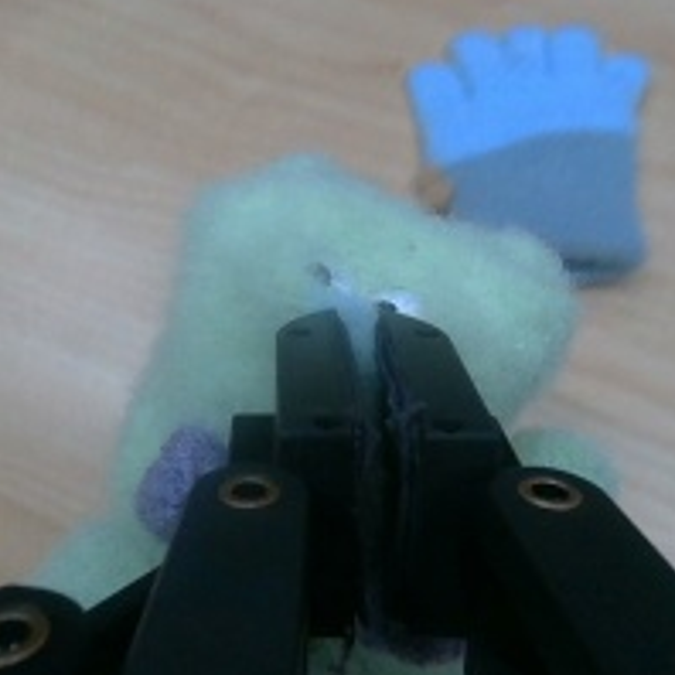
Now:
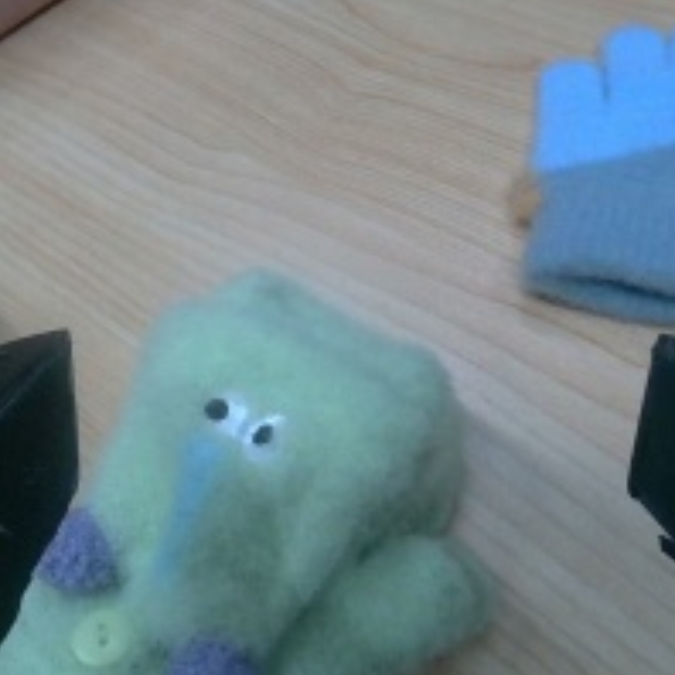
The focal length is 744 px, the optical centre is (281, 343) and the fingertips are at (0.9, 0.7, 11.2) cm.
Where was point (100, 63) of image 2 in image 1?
out of view
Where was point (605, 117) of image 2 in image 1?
[477, 114]
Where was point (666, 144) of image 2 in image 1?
[535, 135]
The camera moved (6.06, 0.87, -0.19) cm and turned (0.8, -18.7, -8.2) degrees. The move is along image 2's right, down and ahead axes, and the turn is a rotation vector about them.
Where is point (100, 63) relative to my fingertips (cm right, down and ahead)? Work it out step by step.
In image 1: out of view, so can't triangulate
Estimated depth ≈ 31.0 cm
Right of the camera = (x − centre x) × depth / focal length = (100 − 281) × 31.0 / 744 = -7.5 cm
Down from the camera = (y − centre y) × depth / focal length = (63 − 343) × 31.0 / 744 = -11.7 cm
From the fingertips = (right, down, depth) − fingertips = (-7.5, -11.7, 31.0) − (0.9, 0.7, 11.2) = (-8.4, -12.4, 19.8) cm
Is that point where the fingertips would close? no
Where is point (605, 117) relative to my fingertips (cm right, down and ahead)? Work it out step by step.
In image 1: (477, 114)
Lens distortion: small
With the camera's turn undone = (477, 114) rotated by (-0.8, 18.7, 8.2) degrees = (808, 143)
Disparity in x = 808 − 605 = 203 px
Pixels from centre = 808 − 281 = 527 px
Depth = (focal length × move right − pixels from centre × move ahead) / disparity = (744 × 6.06 − 527 × (-0.19)) / 203 = (4508.64 − (-100.13)) / 203 = 4608.77 / 203 = 22.7 cm
Right of the camera = (x − centre x) × depth / focal length = (605 − 281) × 22.7 / 744 = 9.9 cm
Down from the camera = (y − centre y) × depth / focal length = (117 − 343) × 22.7 / 744 = -6.9 cm
From the fingertips = (right, down, depth) − fingertips = (9.9, -6.9, 22.7) − (0.9, 0.7, 11.2) = (9.0, -7.6, 11.5) cm
Is that point where the fingertips would close? no
